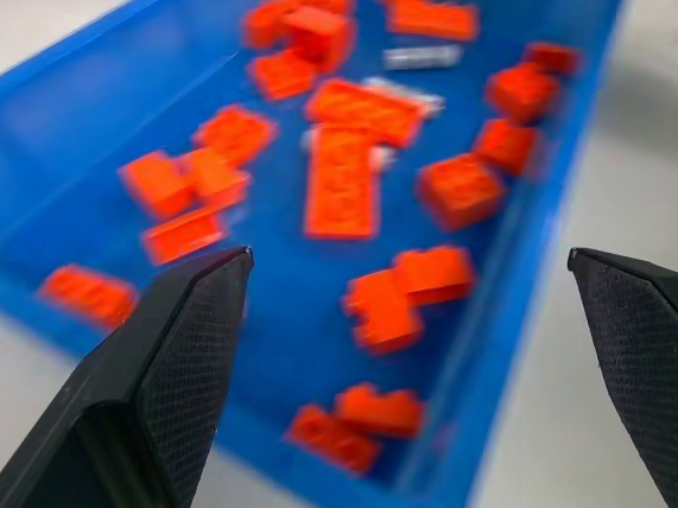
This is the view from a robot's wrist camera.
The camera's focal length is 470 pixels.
Measured across, the orange brick at (462, 194) comes to 3.6 cm.
The orange brick at (462, 194) appears at a camera distance of 22.1 cm.
The image puts the silver-grey battery at (438, 56) at a depth of 29.9 cm.
